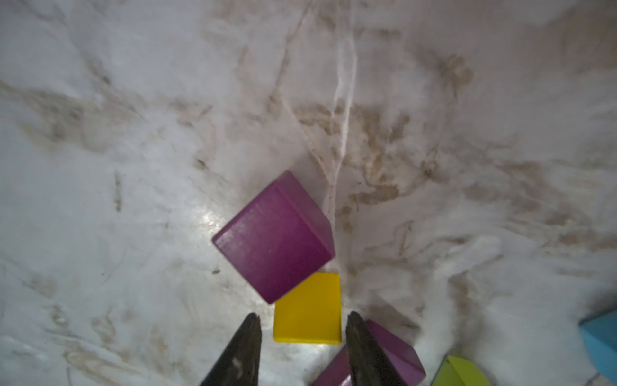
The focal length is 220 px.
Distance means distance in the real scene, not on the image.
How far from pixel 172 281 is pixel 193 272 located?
0.042 ft

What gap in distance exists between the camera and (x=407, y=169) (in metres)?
0.09

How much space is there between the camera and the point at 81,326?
4.59 inches

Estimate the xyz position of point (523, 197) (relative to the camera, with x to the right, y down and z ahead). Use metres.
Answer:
(0.091, -0.001, 0.090)

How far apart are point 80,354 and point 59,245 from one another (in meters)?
0.06

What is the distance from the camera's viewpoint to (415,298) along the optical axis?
10.2 centimetres

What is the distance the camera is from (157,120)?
9.1 centimetres

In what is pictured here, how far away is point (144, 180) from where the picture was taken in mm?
97

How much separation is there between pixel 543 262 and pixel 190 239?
16.0 cm

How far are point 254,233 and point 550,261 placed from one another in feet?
0.42

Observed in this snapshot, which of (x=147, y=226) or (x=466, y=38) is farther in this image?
(x=147, y=226)

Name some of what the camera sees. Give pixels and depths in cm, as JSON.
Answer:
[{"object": "purple cube", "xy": [273, 234], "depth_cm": 6.7}, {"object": "small yellow block", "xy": [307, 307], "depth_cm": 9.4}]

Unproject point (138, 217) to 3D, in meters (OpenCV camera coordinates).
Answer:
(-0.078, 0.007, 0.101)

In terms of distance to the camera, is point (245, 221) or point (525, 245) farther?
point (525, 245)

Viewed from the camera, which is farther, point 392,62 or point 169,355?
point 169,355

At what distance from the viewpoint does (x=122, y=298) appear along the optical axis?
0.364 feet

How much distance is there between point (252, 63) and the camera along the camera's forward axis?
0.275 ft

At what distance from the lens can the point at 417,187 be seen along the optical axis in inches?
3.58
